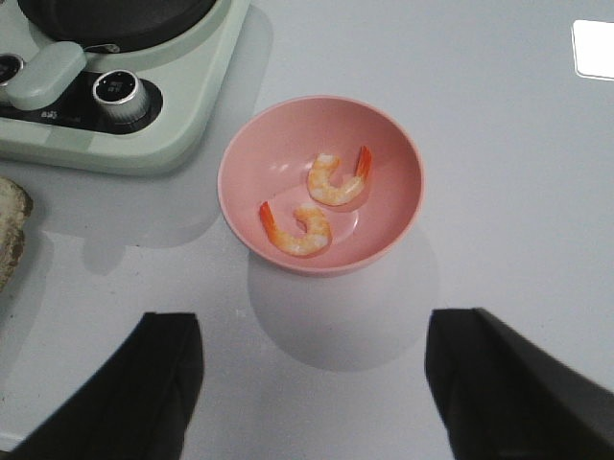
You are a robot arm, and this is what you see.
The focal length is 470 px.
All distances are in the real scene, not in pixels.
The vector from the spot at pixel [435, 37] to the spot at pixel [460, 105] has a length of 8 centimeters.
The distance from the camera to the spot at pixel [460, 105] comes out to 40 centimeters.
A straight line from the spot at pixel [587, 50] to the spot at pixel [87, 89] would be 42 centimeters long.
